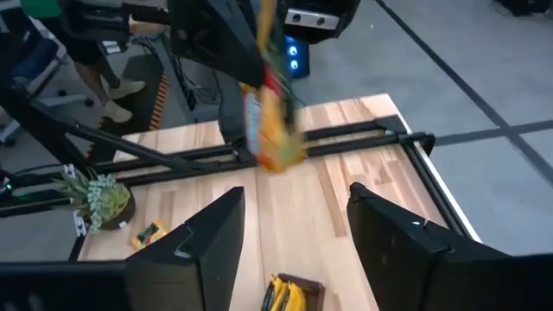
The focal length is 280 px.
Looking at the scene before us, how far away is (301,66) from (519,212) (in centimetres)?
165.5

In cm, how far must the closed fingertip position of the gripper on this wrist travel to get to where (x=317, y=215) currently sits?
47.7

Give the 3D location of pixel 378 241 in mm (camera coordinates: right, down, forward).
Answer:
(30, 26, 82)

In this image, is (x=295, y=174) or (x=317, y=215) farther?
(x=295, y=174)

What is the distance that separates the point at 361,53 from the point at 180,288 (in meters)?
2.781

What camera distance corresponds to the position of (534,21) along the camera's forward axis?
2581mm

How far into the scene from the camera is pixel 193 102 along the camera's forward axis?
1.834m

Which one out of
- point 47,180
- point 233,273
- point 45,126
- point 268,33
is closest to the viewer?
point 233,273

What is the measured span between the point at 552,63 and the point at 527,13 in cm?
88.6

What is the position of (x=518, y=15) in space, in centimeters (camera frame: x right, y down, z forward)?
(235.2, -132.1, 268.3)

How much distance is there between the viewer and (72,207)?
536 mm

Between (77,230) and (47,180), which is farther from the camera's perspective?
(47,180)

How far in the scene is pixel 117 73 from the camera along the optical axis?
2575 mm

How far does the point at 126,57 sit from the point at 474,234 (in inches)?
124.26

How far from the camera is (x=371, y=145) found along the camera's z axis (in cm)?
66.5

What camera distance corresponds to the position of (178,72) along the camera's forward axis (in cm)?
166.2

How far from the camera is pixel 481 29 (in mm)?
2594

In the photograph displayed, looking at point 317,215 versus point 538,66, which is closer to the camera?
point 317,215

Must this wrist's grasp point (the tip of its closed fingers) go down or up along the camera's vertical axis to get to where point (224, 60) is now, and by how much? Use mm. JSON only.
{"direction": "up", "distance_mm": 67}

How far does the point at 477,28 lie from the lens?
8.615 ft

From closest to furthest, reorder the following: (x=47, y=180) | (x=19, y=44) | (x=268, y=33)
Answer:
(x=268, y=33), (x=47, y=180), (x=19, y=44)

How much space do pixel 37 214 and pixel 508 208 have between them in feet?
8.785

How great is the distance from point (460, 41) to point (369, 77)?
100.9cm

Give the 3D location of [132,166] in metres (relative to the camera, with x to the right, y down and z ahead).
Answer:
(-0.352, 0.033, 0.692)

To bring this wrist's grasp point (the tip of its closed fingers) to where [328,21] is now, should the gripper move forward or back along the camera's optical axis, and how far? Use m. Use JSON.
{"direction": "forward", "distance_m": 0.095}

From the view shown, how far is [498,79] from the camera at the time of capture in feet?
6.918

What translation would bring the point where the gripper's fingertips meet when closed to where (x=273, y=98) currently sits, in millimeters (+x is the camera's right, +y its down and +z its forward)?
(-11, -43, 16)
